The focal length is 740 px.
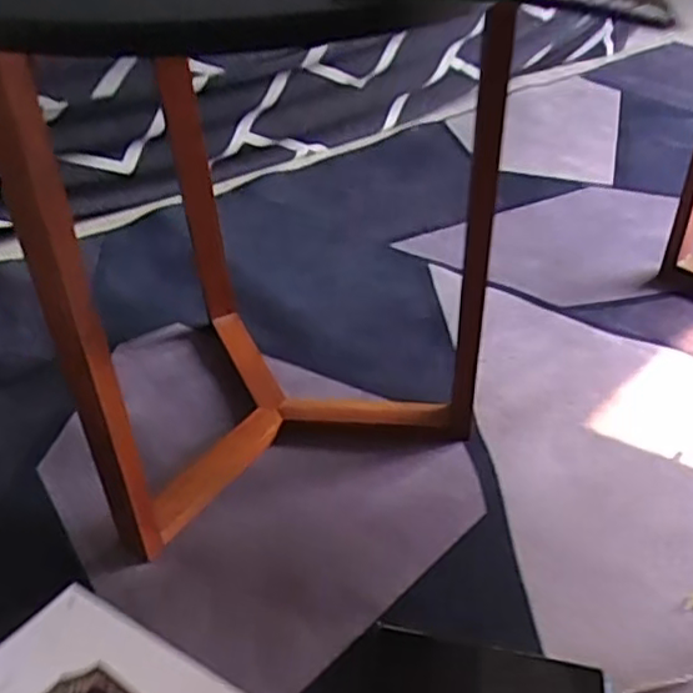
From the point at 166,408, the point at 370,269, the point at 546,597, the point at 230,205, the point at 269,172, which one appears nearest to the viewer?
the point at 546,597

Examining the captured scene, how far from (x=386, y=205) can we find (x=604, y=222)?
0.32 meters

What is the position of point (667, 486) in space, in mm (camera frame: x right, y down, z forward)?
(290, 127, 667)

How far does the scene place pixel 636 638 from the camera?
1.793ft

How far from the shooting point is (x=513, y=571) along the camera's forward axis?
59.2 cm

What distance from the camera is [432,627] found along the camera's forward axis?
55.3 centimetres

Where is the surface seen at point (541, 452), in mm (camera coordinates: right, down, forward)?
(182, 99, 691)

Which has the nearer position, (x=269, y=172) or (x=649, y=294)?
(x=649, y=294)

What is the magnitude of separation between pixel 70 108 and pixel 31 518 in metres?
0.73

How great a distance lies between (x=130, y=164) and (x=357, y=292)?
1.777ft

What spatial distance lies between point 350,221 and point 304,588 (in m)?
0.68

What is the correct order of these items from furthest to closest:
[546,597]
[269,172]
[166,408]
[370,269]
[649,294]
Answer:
[269,172] > [370,269] > [649,294] > [166,408] > [546,597]

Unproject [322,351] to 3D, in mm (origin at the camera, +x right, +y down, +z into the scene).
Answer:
(-27, 6, 855)

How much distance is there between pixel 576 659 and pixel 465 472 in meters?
0.19

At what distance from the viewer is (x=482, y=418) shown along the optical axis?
748 millimetres

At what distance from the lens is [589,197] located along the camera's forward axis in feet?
3.76

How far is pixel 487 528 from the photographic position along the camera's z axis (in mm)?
624

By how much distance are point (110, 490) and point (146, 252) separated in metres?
0.56

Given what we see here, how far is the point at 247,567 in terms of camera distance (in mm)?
605

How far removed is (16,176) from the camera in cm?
40.7

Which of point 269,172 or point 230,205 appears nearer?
point 230,205

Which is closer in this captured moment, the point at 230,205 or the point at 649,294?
the point at 649,294

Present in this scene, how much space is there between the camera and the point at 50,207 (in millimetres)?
419
